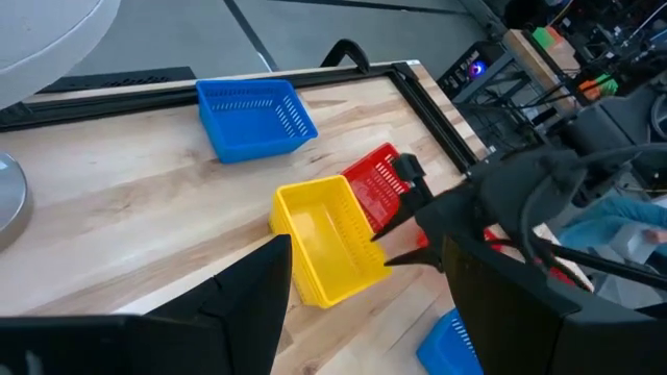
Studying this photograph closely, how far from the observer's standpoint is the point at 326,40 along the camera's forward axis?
2.487m

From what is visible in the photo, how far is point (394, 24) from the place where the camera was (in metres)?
3.264

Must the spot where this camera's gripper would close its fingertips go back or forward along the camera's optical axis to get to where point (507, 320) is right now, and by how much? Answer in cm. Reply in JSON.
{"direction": "back", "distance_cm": 3.7}

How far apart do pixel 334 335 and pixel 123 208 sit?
0.296m

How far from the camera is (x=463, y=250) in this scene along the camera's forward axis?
0.091 meters

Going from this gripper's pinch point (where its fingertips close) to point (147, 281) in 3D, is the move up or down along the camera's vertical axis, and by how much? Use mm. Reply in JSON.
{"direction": "down", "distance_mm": 77}

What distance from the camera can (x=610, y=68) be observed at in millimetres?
1610

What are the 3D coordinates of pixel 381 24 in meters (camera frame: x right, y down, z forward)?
(0.419, -1.551, 3.125)

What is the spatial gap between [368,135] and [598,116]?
0.416m

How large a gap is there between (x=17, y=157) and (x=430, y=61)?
340.0 centimetres

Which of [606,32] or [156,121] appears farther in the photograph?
[606,32]

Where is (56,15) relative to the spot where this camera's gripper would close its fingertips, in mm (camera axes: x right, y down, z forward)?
(-116, -86, 17)

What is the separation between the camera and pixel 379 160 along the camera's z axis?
1.932ft

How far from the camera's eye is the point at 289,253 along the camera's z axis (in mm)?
97

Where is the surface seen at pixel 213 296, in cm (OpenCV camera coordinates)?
(-2.4, 2.0, 6.5)

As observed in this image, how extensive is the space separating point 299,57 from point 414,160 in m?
2.032

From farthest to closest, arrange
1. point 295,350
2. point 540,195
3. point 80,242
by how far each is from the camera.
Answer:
point 295,350 → point 80,242 → point 540,195

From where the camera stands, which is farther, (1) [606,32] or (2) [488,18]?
(2) [488,18]

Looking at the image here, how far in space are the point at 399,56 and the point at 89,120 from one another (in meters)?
2.923

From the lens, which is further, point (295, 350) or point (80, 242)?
point (295, 350)

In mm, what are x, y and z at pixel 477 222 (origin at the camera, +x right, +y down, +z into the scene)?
(138, 31, 330)

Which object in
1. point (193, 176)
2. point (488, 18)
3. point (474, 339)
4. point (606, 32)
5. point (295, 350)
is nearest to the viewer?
point (474, 339)

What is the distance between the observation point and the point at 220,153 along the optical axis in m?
0.457

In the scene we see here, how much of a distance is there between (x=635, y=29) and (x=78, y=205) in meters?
3.945

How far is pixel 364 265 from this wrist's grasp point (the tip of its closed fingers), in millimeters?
392

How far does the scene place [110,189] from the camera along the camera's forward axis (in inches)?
15.00

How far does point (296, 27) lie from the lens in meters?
2.357
